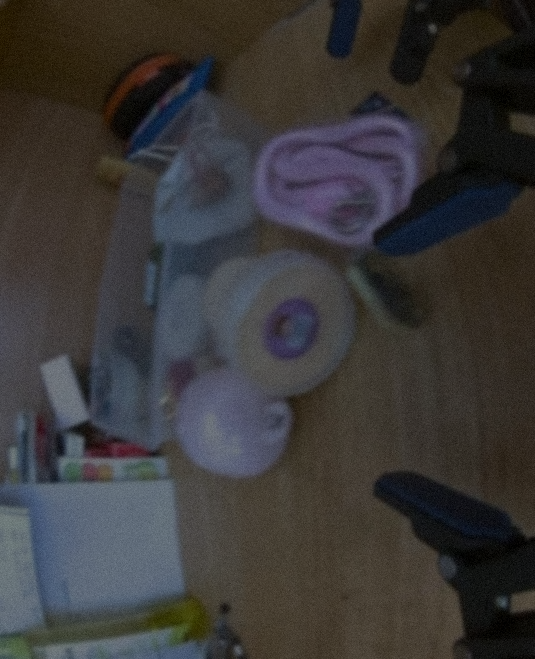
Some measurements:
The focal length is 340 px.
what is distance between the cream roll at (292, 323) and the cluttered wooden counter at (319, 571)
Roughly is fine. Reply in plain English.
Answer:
The vector from the cream roll at (292, 323) to the cluttered wooden counter at (319, 571) has a length of 0.14m.
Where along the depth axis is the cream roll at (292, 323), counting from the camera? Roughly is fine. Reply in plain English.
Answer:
By my estimate, the cream roll at (292, 323) is 0.15m from the camera.
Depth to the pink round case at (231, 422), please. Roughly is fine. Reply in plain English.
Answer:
The estimated depth of the pink round case at (231, 422) from the camera is 0.16m.
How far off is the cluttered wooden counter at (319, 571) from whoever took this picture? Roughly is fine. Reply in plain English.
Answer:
From the lens, the cluttered wooden counter at (319, 571) is about 0.15m away.
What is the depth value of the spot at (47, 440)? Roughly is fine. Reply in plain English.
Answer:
From the lens, the spot at (47, 440) is about 0.25m away.
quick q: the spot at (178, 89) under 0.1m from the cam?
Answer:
No
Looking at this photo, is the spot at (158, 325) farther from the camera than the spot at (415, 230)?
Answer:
Yes
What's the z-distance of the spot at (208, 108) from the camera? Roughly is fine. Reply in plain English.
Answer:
The camera depth at the spot at (208, 108) is 0.21m.
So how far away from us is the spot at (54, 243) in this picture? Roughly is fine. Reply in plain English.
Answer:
The spot at (54, 243) has a depth from the camera of 0.38m.
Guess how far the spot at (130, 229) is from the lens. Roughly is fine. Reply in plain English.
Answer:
The camera sees the spot at (130, 229) at a depth of 0.33m.
